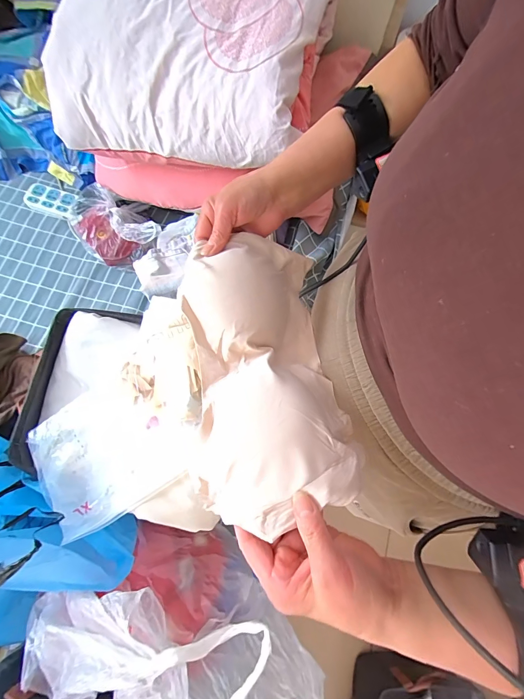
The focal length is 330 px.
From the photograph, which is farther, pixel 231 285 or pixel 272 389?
pixel 231 285

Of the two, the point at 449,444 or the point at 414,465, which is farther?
the point at 414,465

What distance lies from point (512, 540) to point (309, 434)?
156 mm

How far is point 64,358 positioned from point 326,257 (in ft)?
1.99

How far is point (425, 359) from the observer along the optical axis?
188mm

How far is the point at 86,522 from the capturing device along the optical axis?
19.20 inches

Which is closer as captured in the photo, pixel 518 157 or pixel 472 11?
pixel 518 157

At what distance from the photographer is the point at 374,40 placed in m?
0.79

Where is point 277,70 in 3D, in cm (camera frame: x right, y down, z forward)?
(2.4, -43.4, 50.8)

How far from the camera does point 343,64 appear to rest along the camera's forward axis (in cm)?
72.7

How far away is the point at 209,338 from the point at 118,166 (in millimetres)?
614

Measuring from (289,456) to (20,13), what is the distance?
1.14 meters

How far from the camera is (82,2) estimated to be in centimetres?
53.4

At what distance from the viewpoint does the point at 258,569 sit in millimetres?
242

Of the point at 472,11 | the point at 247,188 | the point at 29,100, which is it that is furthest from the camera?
the point at 29,100

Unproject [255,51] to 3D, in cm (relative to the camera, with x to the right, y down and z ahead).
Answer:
(-1.0, -46.3, 50.7)

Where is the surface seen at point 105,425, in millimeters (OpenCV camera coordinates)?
(-261, 126, 545)

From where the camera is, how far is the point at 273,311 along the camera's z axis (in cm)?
36.5

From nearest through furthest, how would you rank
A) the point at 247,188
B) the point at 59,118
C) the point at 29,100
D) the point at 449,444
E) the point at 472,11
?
the point at 449,444, the point at 472,11, the point at 247,188, the point at 59,118, the point at 29,100

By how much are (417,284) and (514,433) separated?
89mm

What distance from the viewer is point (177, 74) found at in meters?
0.54

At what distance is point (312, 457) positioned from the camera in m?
0.26

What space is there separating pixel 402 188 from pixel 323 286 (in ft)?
0.68
